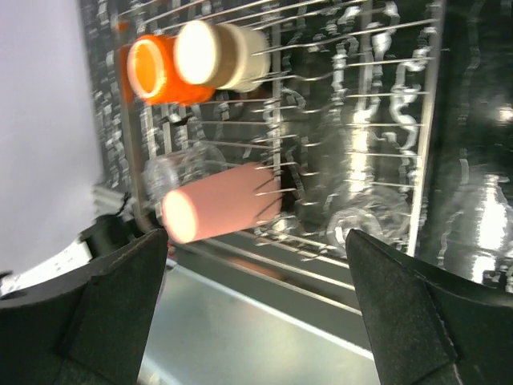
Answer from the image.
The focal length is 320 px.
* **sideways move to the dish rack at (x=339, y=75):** 9.5cm to the right
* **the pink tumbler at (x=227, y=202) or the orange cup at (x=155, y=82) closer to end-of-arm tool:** The pink tumbler
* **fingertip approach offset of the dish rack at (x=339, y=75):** 25.6cm
